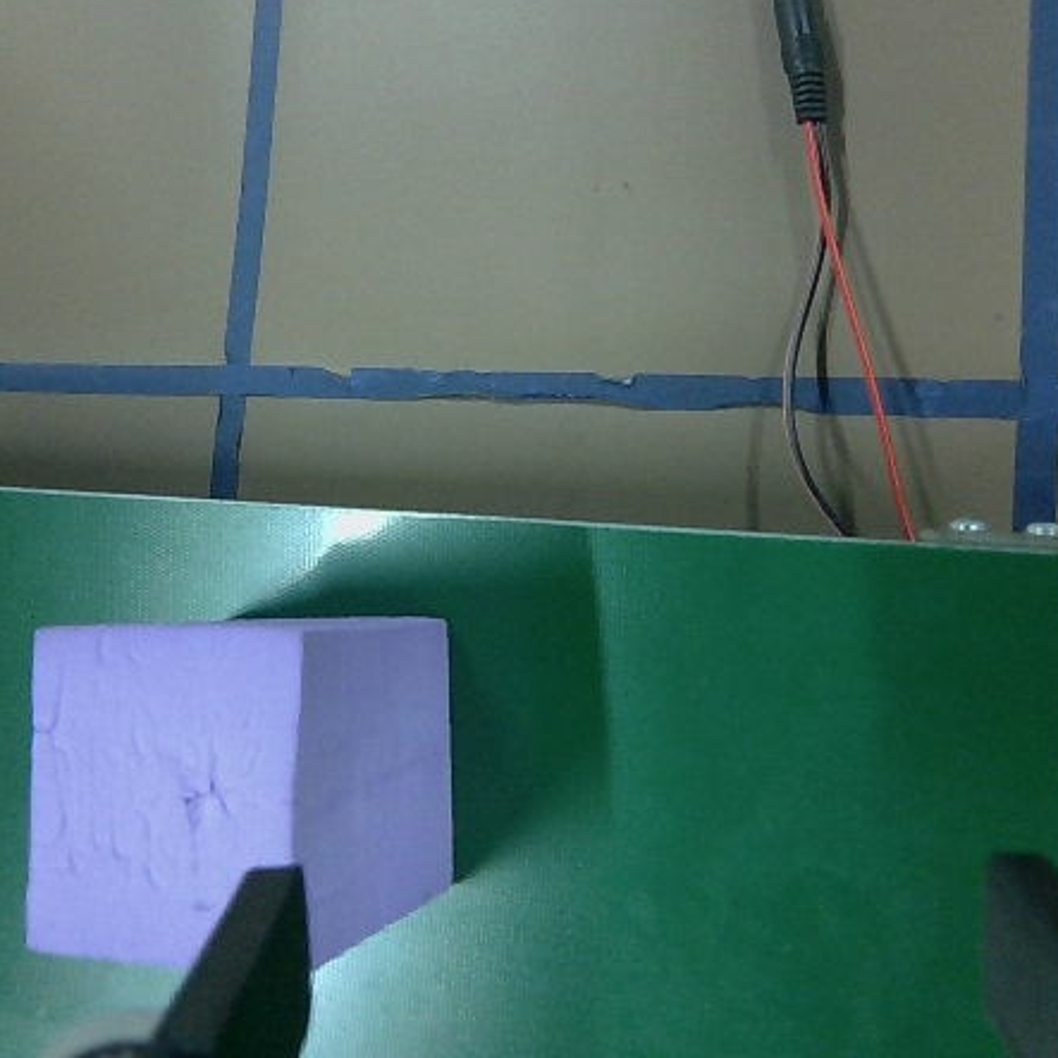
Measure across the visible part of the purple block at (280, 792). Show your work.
Real span ≈ 8.2 cm
Edges: (32, 792), (450, 792)
Span in pixels = 450 - 32 = 418 px
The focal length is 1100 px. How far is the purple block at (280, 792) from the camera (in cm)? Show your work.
Distance = focal length × real span / span in pixels = 1100 × 8.2 / 418 = 21.6 cm
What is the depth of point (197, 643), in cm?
20.0
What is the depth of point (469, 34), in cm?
33.8
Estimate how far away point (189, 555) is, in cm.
26.9
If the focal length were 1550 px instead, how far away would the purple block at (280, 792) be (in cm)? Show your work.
Distance = focal length × real span / span in pixels = 1550 × 8.2 / 418 = 30.4 cm
